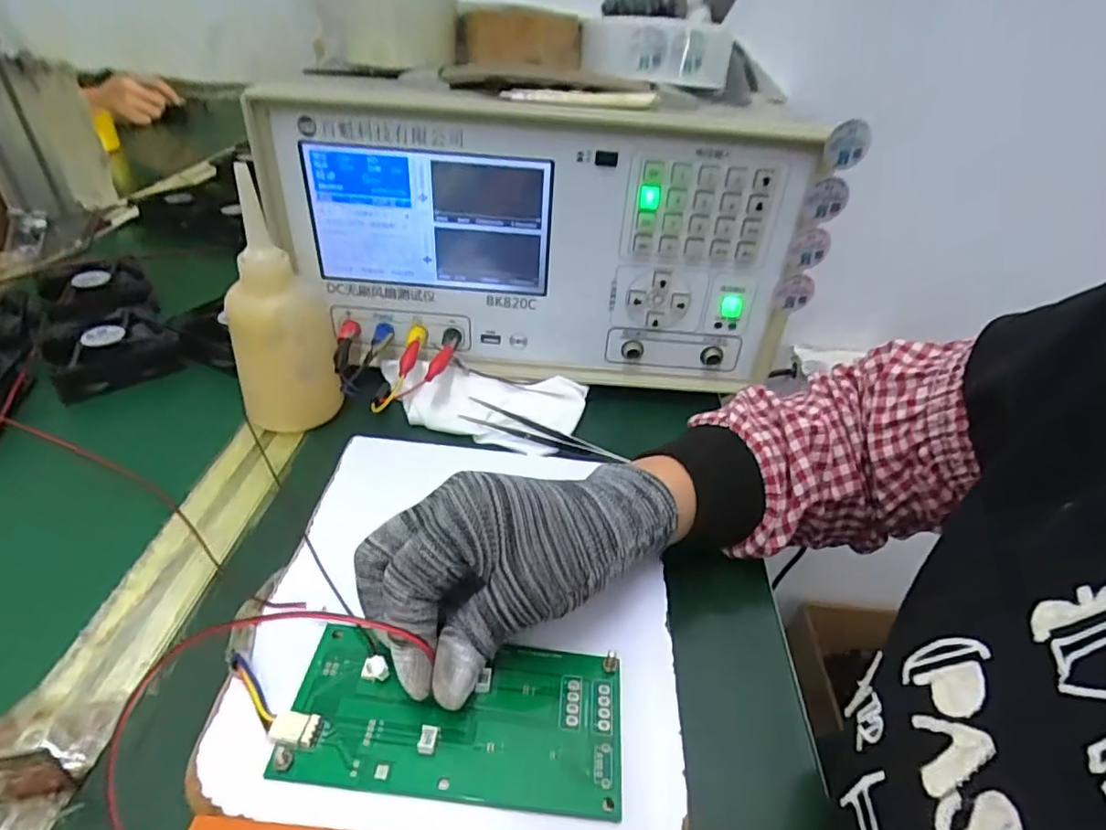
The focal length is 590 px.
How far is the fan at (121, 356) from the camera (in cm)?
44.8
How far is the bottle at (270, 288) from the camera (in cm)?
38.1
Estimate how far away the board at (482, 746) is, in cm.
24.5
